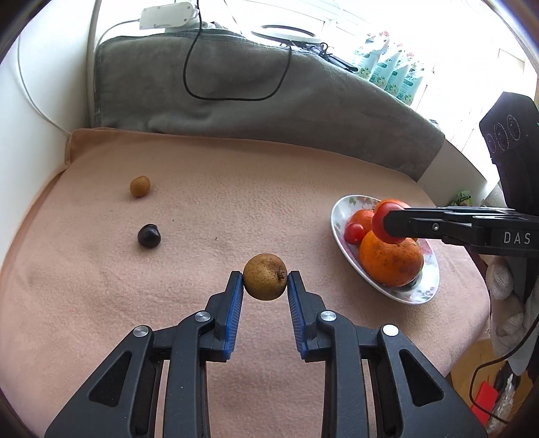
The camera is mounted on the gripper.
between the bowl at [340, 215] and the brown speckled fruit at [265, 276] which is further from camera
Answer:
bowl
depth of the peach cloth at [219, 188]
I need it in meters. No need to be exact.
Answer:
0.26
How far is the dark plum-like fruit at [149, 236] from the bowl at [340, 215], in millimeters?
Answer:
218
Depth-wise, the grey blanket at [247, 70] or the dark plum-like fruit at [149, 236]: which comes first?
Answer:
dark plum-like fruit
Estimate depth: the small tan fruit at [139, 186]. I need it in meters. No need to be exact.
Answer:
0.21
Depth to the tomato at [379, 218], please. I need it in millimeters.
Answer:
135
